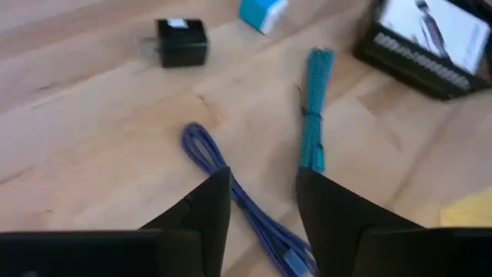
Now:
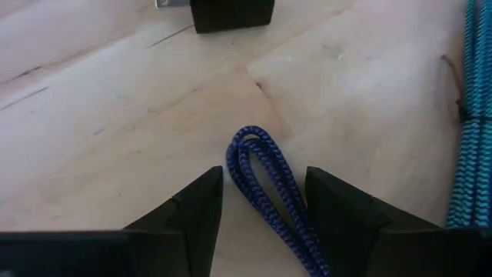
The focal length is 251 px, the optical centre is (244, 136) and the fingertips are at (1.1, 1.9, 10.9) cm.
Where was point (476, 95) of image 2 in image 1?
[308, 103]
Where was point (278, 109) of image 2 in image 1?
[212, 111]
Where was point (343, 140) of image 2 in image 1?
[247, 129]
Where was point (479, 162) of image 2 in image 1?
[311, 134]
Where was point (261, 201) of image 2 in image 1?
[202, 162]
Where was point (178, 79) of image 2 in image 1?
[151, 93]
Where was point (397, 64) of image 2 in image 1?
[274, 90]
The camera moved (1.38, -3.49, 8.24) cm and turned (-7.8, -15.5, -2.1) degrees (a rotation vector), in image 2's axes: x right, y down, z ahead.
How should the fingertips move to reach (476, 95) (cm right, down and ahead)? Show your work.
Match in image 1: (308, 103)
Lens distortion: small
Without the rotation = (308, 103) rotated by (7.8, 15.5, 2.1) degrees = (393, 65)
Disparity in x = 393 − 476 = -83 px
Pixels from centre = 393 − 244 = 149 px
Depth = (focal length × move right − pixels from centre × move ahead) ÷ disparity = (251 × 1.38 − 149 × 8.24) ÷ (-83) = (346.38 − 1227.76) ÷ (-83) = -881.38 ÷ (-83) = 10.6 cm
Right of the camera = (x − centre x) × depth ÷ focal length = (476 − 244) × 10.6 ÷ 251 = 9.8 cm
Down from the camera = (y − centre y) × depth ÷ focal length = (95 − 136) × 10.6 ÷ 251 = -1.7 cm
Offset = (right, down, depth) − fingertips = (9.8, -1.7, 10.6) − (1.1, 1.9, 10.9) = (8.7, -3.6, -0.3) cm
Between the fingers? no
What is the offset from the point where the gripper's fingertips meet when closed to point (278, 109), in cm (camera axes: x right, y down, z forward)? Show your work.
Match in image 1: (212, 111)
Lens distortion: small
Without the rotation = (212, 111) rotated by (7.8, 15.5, 2.1) degrees = (282, 76)
Disparity in y = 76 − 109 = -33 px
Pixels from centre = 76 − 136 = -60 px
Depth = (focal length × move down − pixels from centre × move ahead) ÷ disparity = (251 × (-3.49) − (-60) × 8.24) ÷ (-33) = (-875.99 − (-494.4)) ÷ (-33) = -381.59 ÷ (-33) = 11.6 cm
Right of the camera = (x − centre x) × depth ÷ focal length = (278 − 244) × 11.6 ÷ 251 = 1.6 cm
Down from the camera = (y − centre y) × depth ÷ focal length = (109 − 136) × 11.6 ÷ 251 = -1.2 cm
Offset = (right, down, depth) − fingertips = (1.6, -1.2, 11.6) − (1.1, 1.9, 10.9) = (0.5, -3.1, 0.7) cm
Between the fingers? no
